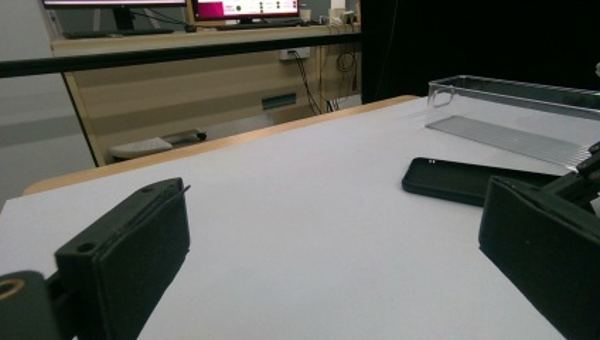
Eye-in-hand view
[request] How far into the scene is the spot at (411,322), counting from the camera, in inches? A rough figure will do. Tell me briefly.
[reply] The distance from the camera to the spot at (411,322) is 8 inches.
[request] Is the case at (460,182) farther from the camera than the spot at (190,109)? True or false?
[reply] False
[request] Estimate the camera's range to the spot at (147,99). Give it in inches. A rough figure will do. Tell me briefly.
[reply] The distance from the camera to the spot at (147,99) is 52 inches.
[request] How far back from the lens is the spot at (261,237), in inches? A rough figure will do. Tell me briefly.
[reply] Along the camera's viewing axis, the spot at (261,237) is 11 inches out.
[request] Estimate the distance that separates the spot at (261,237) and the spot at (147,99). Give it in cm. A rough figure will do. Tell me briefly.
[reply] Between the spot at (261,237) and the spot at (147,99), the distance is 129 centimetres.
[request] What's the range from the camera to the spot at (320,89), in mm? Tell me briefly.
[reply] The estimated depth of the spot at (320,89) from the camera is 1798 millimetres.
